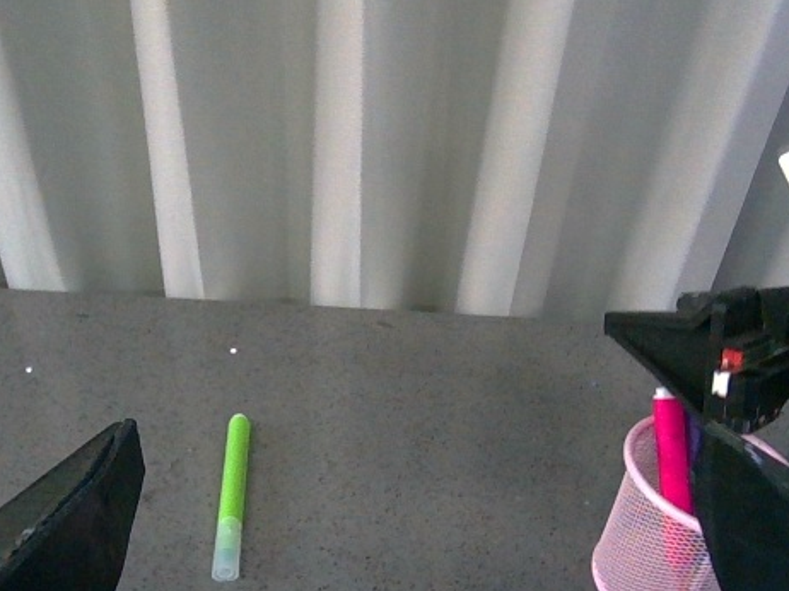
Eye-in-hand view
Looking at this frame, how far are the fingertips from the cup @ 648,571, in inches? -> 12.8 in from the fingertips.
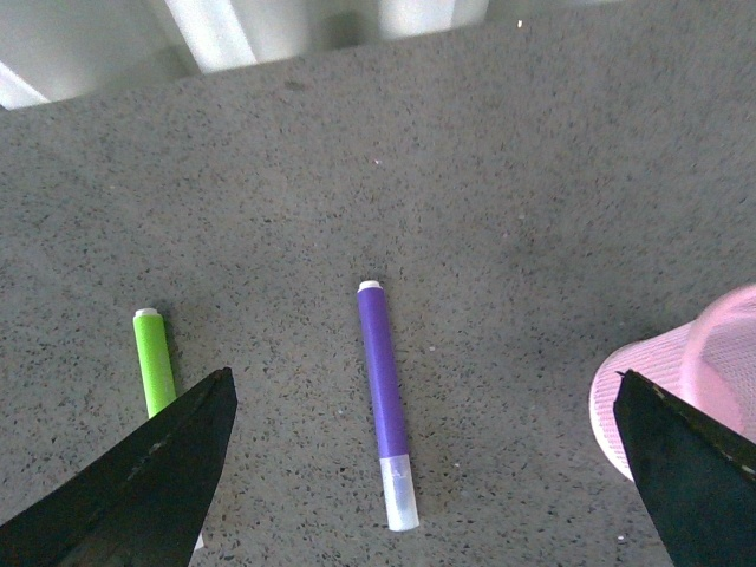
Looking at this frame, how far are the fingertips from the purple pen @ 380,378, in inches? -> 6.3 in from the fingertips.
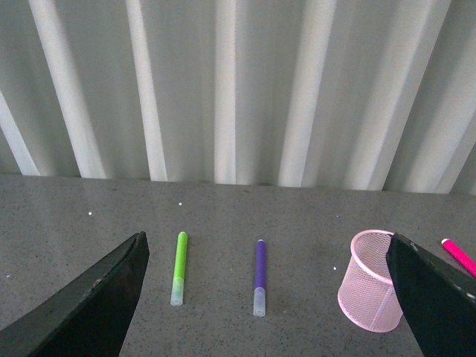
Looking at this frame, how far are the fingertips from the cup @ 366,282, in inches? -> 11.6 in from the fingertips.
